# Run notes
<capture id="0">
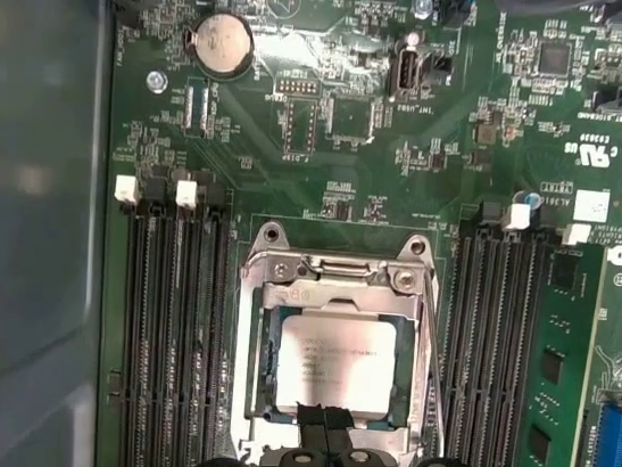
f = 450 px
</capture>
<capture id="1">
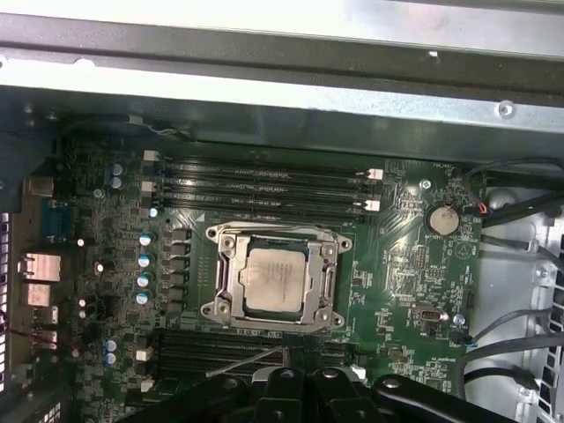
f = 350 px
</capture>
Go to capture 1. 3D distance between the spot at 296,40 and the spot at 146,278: 20.1 cm
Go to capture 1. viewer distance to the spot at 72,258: 23.7 cm
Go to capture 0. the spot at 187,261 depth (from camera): 16.9 cm
